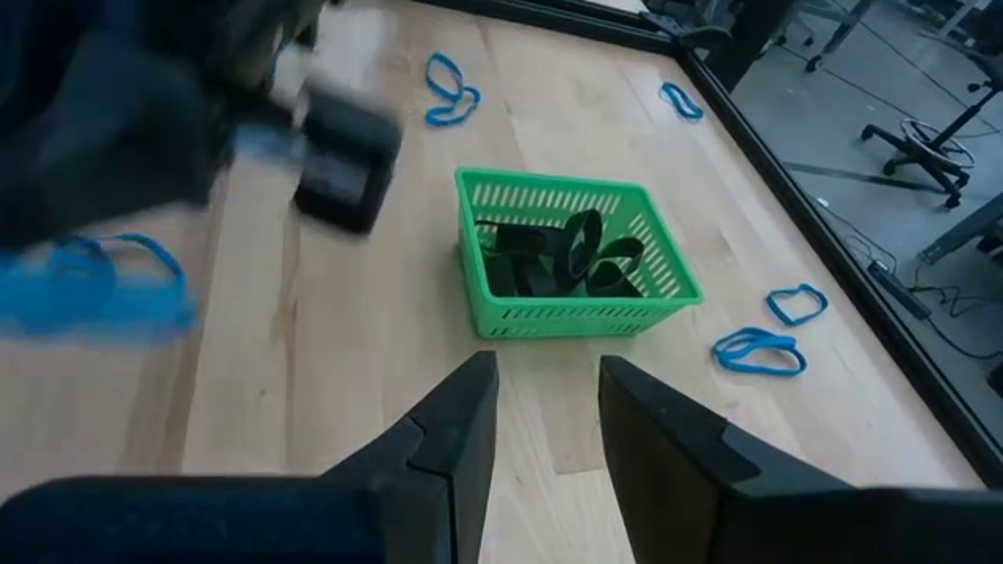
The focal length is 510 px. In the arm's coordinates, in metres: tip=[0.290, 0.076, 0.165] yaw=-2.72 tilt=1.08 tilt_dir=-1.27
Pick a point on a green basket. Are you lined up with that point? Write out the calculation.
Green basket: pixel (506, 196)
Where the gripper would land if lowered vertically: (446, 559)
Gap right in the image ~ 0.020 m
Gap up in the image ~ 0.226 m
Image right, in the arm's axes = (cos(yaw), sin(yaw)) = (cos(-2.72), sin(-2.72)) = (-0.912, -0.409)
Image up, in the arm's axes = (-sin(yaw), cos(yaw)) = (0.409, -0.912)
Move = gap right * image right + gap up * image up = 0.020 * (-0.912, -0.409) + 0.226 * (0.409, -0.912) = (0.074, -0.214) m
New position = tip + move = (0.290, 0.076) + (0.074, -0.214) = (0.364, -0.138) m
Length of the move = sqrt(0.074**2 + (-0.214)**2) = 0.226 m
Lined up (within 0.02 m)? 0.226 >= 0.02, so no
